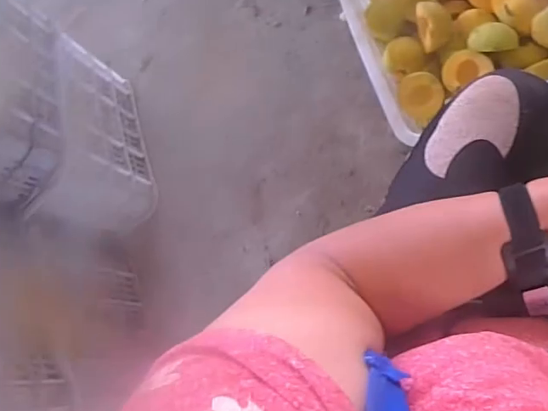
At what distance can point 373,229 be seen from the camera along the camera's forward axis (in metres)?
0.35

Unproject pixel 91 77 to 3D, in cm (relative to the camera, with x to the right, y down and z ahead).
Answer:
(-39.0, -23.2, 99.3)

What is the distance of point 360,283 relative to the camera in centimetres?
33.7

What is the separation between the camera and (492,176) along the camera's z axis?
40.8 centimetres

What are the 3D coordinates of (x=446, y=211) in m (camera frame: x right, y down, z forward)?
(0.116, 0.004, 0.338)

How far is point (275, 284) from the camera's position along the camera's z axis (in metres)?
0.34

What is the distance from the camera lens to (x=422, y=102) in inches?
24.56

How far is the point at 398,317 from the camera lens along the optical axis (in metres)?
0.34

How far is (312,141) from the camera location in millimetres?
950

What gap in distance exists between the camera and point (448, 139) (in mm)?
432

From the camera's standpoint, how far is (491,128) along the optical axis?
40.9 centimetres

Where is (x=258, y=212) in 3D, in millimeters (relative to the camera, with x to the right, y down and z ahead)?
(-29, 13, 942)
